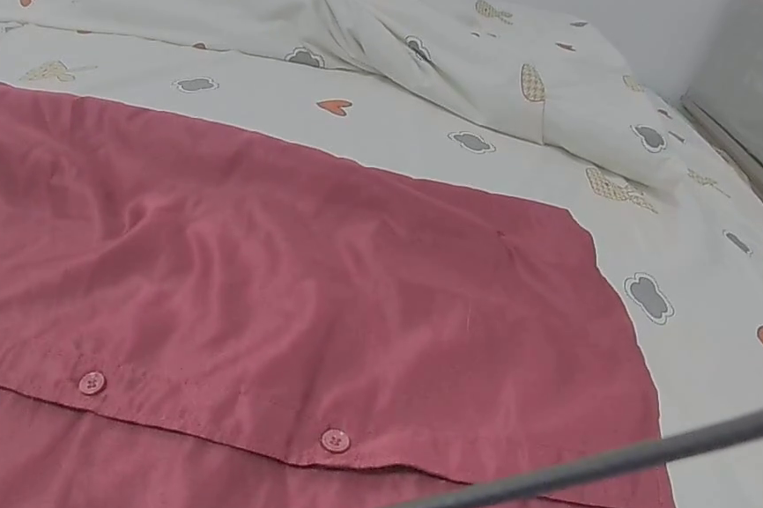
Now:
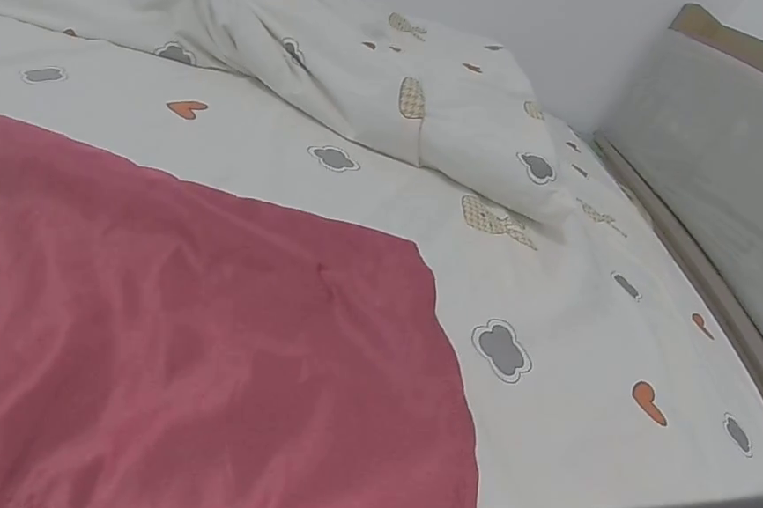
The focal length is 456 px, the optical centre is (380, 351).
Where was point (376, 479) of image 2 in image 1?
[583, 394]
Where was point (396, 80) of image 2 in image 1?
[514, 67]
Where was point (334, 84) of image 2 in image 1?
[460, 75]
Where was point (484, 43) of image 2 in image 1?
[568, 20]
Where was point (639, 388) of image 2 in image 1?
[761, 331]
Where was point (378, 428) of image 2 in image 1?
[575, 356]
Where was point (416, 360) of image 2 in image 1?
[590, 305]
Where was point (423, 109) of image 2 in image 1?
[543, 92]
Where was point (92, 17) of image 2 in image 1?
[218, 30]
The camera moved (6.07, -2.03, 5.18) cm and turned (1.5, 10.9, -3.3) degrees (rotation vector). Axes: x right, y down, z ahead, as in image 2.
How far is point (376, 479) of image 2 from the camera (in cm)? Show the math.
Match in image 1: (583, 394)
Lens distortion: too large to triangulate
Depth ≈ 18.6 cm
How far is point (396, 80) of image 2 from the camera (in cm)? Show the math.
Match in image 1: (514, 67)
Lens distortion: too large to triangulate
Depth ≈ 40.5 cm
